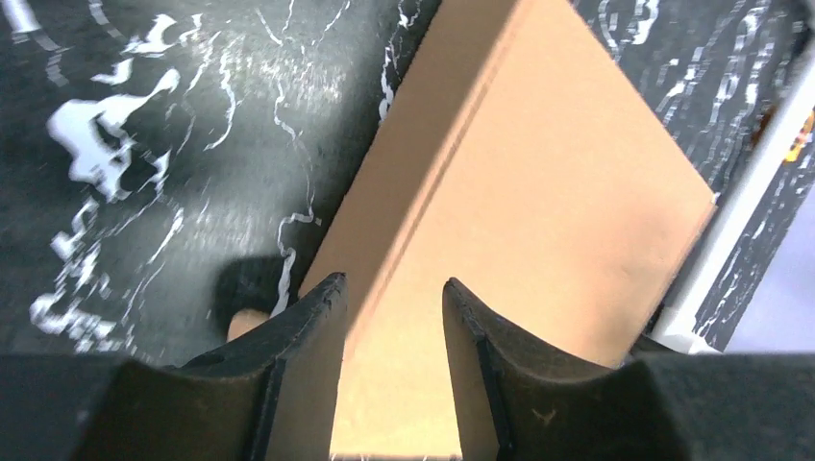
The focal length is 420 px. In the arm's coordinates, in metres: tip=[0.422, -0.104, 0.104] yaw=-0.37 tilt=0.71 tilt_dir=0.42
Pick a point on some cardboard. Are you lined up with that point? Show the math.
Cardboard: at (530, 192)
Where the gripper would land if it went straight down: (308, 212)
Error right in the picture ~ 0.093 m
Error up in the picture ~ 0.014 m
Picture right, in the arm's axes = (cos(yaw), sin(yaw)) = (cos(-0.37), sin(-0.37)) = (0.932, -0.362)
Picture up, in the arm's axes = (-sin(yaw), cos(yaw)) = (0.362, 0.932)
Move = error right * picture right + error up * picture up = 0.093 * (0.932, -0.362) + 0.014 * (0.362, 0.932) = (0.092, -0.021) m
New position = tip + move = (0.422, -0.104) + (0.092, -0.021) = (0.514, -0.125) m
Distance to move = sqrt(0.092**2 + (-0.021)**2) = 0.094 m
Lined up (within 0.02 m)? 0.094 >= 0.02, so no
